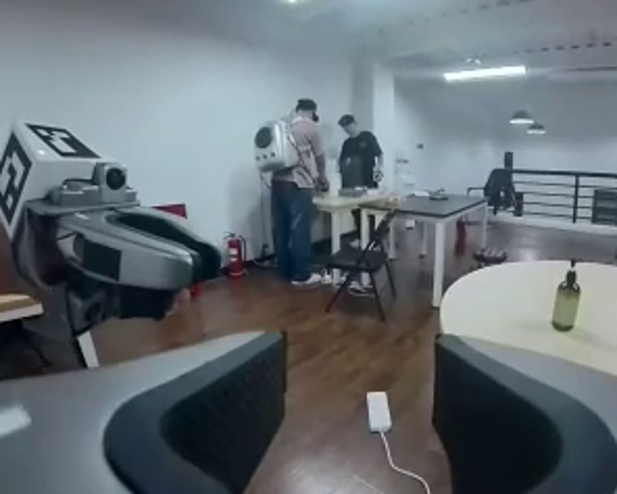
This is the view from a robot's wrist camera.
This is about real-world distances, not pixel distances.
Between point (530, 434) and point (524, 359), the distance is 21 mm.
The estimated depth of point (455, 442) from the camera is 79 mm.
Comparing how far point (151, 417) and point (234, 261) are from the camera, the farther is point (234, 261).
